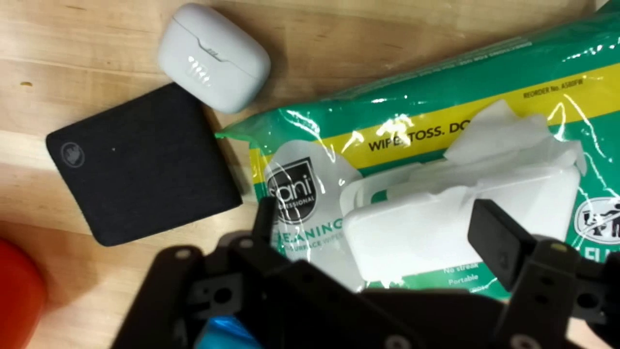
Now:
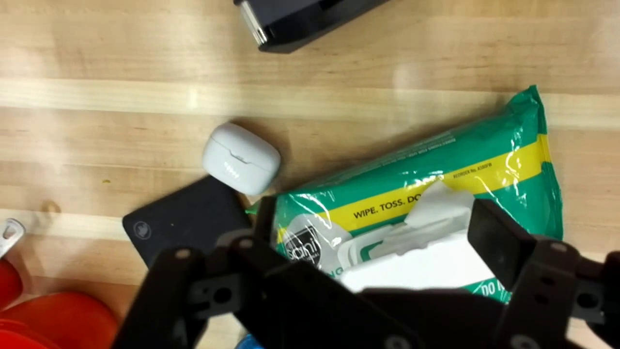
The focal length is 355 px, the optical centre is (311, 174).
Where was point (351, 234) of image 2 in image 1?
[362, 173]
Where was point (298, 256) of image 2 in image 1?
[284, 198]
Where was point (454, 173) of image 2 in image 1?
[524, 91]
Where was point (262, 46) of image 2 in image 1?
out of view
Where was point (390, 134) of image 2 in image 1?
[425, 44]
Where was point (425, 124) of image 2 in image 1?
[477, 33]
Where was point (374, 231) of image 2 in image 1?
[395, 170]
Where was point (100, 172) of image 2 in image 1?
[17, 70]
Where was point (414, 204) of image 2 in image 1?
[460, 134]
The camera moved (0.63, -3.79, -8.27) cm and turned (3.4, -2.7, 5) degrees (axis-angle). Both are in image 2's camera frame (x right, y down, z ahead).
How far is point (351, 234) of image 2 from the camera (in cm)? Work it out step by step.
Same point in image 1: (362, 173)
Lens distortion: small
Without the rotation = (362, 173) rotated by (-3.4, 2.7, -5) degrees = (380, 189)
Disparity in y = 189 - 234 = -45 px
Pixels from centre = 189 - 174 = 15 px
Depth = (focal length * move down - pixels from centre * move ahead) / disparity = (355 * (-3.79) - 15 * (-8.27)) / (-45) = (-1345.45 - (-124.05)) / (-45) = -1221.4 / (-45) = 27.1 cm
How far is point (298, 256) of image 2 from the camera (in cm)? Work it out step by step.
Same point in image 1: (284, 198)
Lens distortion: small
Without the rotation = (284, 198) rotated by (-3.4, 2.7, -5) degrees = (304, 221)
Disparity in y = 221 - 256 = -35 px
Pixels from centre = 221 - 174 = 47 px
Depth = (focal length * move down - pixels from centre * move ahead) / disparity = (355 * (-3.79) - 47 * (-8.27)) / (-35) = (-1345.45 - (-388.69)) / (-35) = -956.76 / (-35) = 27.3 cm
